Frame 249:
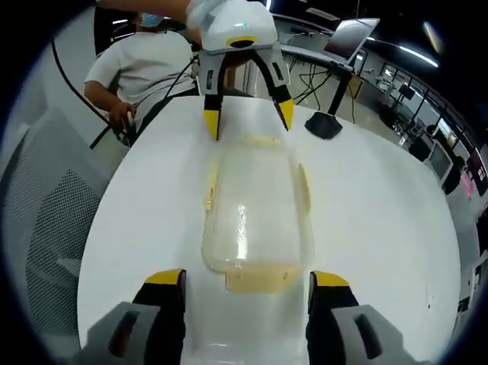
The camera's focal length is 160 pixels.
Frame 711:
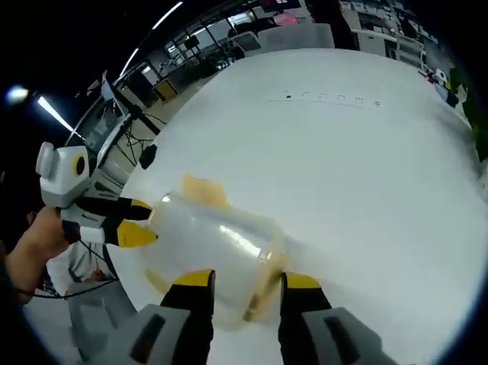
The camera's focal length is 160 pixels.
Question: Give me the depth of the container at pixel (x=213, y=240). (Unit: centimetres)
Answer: 22.0 centimeters.

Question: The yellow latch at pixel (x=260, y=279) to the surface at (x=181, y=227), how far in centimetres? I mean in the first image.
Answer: 9.6 centimeters.

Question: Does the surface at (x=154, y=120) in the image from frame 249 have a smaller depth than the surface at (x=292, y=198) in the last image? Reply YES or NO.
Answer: NO.

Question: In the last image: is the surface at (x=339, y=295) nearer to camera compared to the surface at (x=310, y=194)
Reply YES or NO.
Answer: YES.

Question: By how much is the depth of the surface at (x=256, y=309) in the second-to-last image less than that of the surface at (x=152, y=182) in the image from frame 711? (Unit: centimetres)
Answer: 26.2 centimeters.

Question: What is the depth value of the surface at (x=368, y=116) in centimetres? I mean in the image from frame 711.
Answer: 21.2 centimeters.

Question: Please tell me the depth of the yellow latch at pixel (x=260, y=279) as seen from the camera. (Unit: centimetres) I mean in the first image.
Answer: 13.6 centimeters.

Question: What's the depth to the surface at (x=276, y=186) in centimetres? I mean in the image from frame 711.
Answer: 22.7 centimeters.

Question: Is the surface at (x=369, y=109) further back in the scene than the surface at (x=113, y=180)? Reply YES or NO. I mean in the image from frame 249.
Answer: YES.

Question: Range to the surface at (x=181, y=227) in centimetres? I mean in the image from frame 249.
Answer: 15.8 centimeters.

